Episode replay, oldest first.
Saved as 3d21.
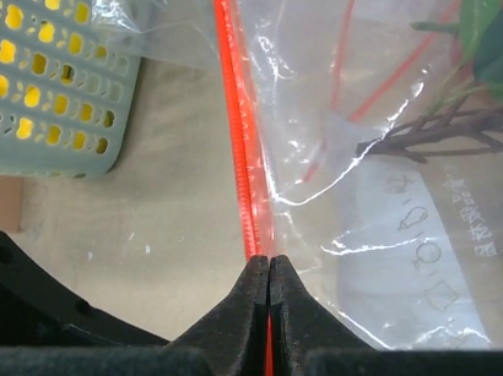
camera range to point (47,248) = 467 millimetres
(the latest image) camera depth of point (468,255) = 255 millimetres
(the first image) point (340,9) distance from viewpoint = 301 millimetres
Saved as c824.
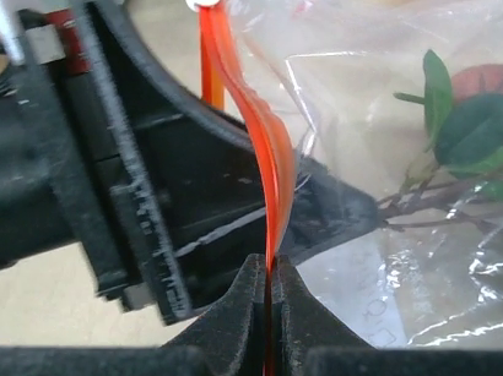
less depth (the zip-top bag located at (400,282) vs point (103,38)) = point (103,38)
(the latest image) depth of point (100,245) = 150 millimetres
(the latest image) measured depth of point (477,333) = 249 millimetres
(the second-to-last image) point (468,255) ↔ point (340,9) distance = 167 millimetres
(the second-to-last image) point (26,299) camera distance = 155 millimetres
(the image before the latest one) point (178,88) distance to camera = 394 millimetres
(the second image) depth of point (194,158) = 150 millimetres
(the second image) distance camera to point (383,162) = 294 millimetres
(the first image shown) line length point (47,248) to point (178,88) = 208 millimetres
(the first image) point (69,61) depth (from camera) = 350 millimetres
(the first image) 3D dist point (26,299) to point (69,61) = 238 millimetres
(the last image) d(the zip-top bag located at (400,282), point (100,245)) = 178 millimetres
